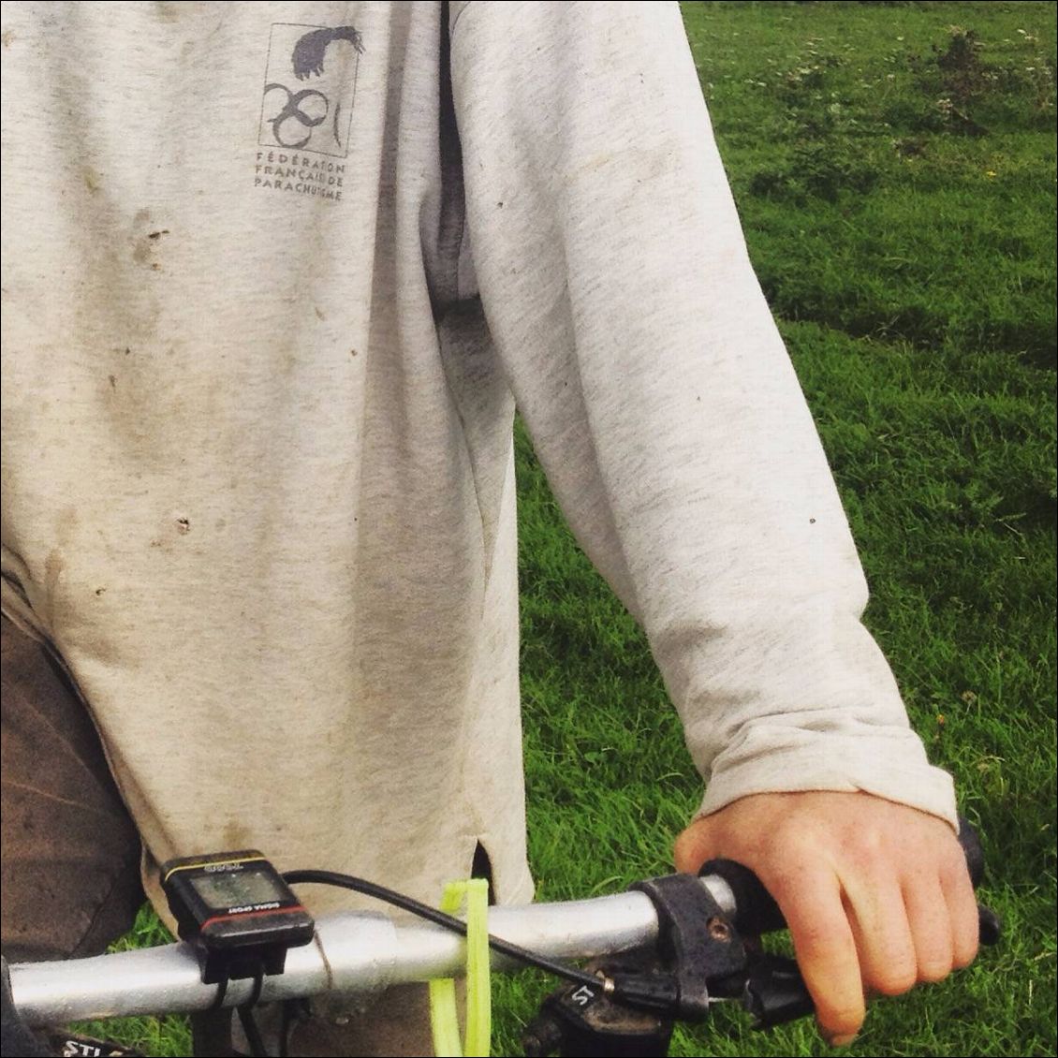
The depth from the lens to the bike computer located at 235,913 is 825 mm.
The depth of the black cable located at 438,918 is 848 mm.
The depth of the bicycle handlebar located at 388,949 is 849 mm.
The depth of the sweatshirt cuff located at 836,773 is 871 mm.
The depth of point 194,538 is 1105 mm.
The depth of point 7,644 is 1153 mm.
